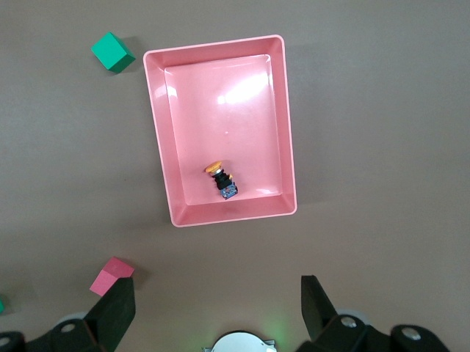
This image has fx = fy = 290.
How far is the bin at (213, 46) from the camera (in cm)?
52.9
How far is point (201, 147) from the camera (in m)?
0.614
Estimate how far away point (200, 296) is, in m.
0.695
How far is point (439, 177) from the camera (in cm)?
62.6
